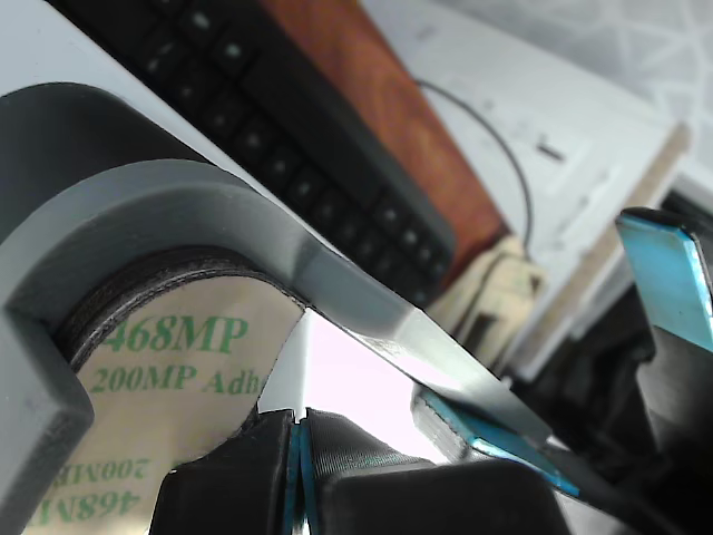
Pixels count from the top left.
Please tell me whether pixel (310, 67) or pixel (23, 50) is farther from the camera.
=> pixel (310, 67)
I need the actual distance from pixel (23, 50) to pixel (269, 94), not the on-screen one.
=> 40.8 cm
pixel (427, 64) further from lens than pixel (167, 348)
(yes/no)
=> yes
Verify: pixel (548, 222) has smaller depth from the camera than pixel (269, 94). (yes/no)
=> no
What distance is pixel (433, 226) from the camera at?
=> 75.2 cm
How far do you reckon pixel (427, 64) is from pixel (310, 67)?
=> 146.9 cm
